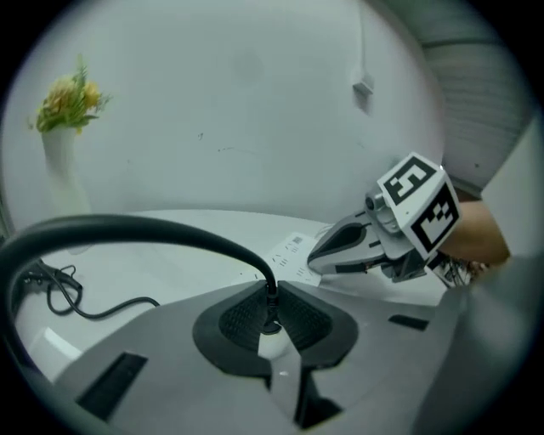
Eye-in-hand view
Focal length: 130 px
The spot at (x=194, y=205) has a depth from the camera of 38.1cm.
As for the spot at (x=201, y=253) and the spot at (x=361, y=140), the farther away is the spot at (x=361, y=140).
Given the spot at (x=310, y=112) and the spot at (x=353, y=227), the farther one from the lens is the spot at (x=310, y=112).
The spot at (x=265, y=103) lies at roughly 30.3cm from the camera.
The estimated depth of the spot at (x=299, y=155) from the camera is 39.8cm.
